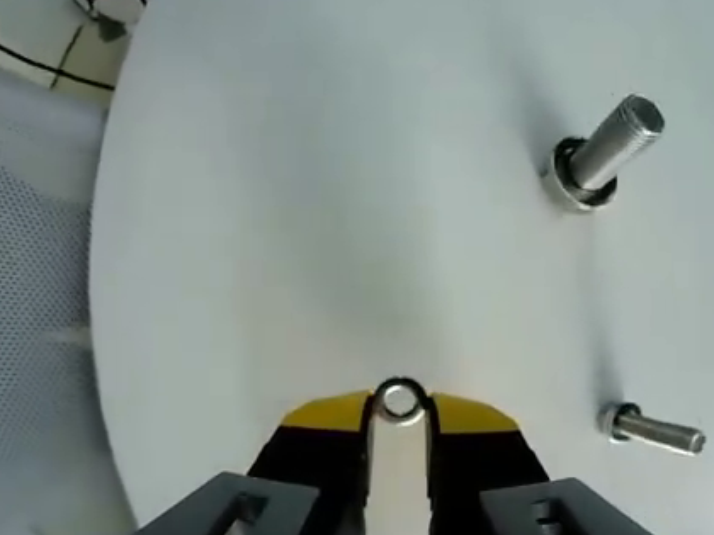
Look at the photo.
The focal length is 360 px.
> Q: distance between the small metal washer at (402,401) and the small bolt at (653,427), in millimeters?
101
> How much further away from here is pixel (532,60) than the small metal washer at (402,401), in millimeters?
34
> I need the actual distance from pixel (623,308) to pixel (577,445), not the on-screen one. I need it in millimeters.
67
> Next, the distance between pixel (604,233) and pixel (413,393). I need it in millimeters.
115
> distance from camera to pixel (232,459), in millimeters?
139
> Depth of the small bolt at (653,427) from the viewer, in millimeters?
92
